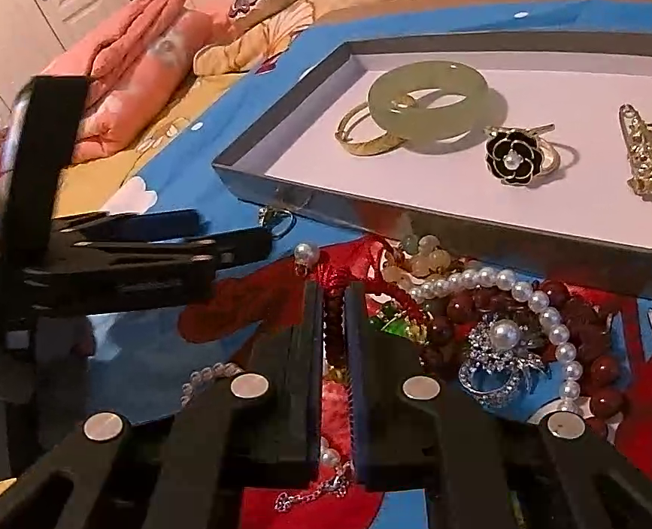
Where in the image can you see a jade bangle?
(432, 108)

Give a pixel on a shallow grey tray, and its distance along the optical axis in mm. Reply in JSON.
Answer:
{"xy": [477, 240], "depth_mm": 190}

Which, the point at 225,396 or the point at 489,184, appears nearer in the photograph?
the point at 225,396

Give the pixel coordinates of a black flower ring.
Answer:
(515, 157)

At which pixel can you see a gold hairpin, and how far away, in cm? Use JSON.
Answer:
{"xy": [647, 153], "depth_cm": 18.0}

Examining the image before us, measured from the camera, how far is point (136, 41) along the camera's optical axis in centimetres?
103.6

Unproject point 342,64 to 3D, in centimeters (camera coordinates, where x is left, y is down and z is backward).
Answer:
(-1.4, -16.9, -36.8)

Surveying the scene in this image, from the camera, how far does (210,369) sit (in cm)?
22.6

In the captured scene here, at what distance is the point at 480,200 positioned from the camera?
0.741ft

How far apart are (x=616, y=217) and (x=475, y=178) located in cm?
8.1

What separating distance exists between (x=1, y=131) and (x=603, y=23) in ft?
5.13

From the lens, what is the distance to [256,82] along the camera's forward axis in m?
0.45

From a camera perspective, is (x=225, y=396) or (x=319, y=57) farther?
(x=319, y=57)

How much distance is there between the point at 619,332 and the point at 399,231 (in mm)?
115

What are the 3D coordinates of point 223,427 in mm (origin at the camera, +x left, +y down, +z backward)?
(16, 26, -69)

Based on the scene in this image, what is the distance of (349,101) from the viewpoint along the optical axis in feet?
1.16

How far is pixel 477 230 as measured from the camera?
185 millimetres

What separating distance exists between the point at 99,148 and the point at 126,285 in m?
1.04

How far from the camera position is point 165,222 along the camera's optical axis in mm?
297

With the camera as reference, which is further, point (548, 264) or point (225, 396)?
point (548, 264)

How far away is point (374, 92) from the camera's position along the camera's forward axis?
28.6 cm
